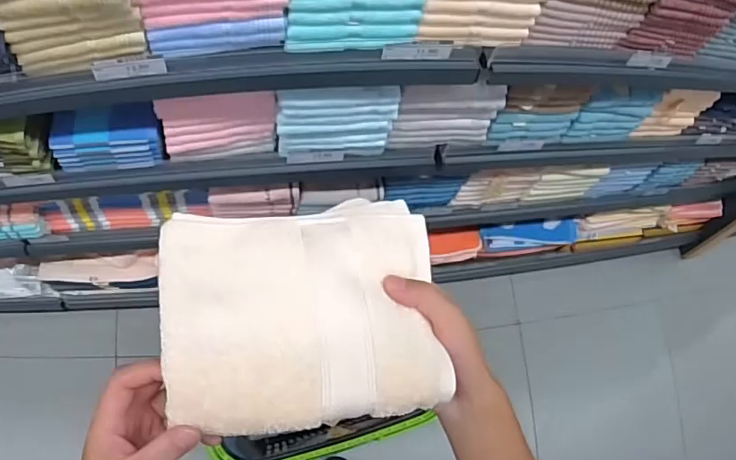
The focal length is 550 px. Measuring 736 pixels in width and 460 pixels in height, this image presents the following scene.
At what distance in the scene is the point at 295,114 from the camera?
83.6 centimetres

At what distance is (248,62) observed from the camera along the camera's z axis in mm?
729

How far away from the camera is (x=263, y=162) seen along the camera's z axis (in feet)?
3.219

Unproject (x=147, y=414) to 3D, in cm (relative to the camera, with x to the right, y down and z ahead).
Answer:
(-15.1, 13.3, 35.0)

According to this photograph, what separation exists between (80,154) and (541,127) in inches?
33.54

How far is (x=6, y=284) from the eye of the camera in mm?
1272

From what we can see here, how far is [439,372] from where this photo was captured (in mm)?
370

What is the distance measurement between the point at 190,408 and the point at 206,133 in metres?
0.644

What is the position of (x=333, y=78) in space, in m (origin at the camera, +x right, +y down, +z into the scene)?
(-0.046, -0.221, 0.786)

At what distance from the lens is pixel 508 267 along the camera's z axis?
5.218 ft

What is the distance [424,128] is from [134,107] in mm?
507

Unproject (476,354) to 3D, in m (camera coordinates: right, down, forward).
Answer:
(0.083, 0.092, 0.399)

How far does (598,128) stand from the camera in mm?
1079

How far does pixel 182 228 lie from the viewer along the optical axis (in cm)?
38.8

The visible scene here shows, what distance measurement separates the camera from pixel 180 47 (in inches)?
26.52
